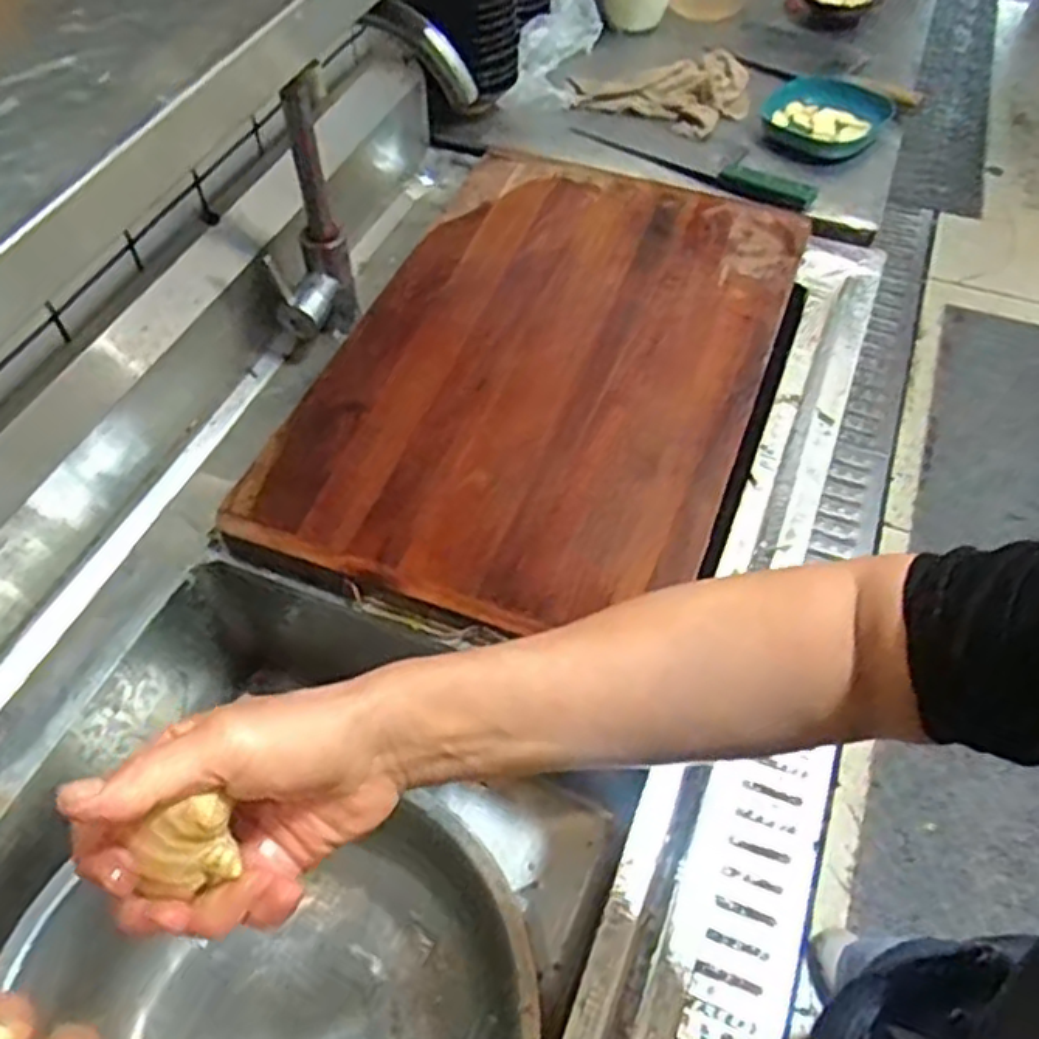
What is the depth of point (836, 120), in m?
1.08
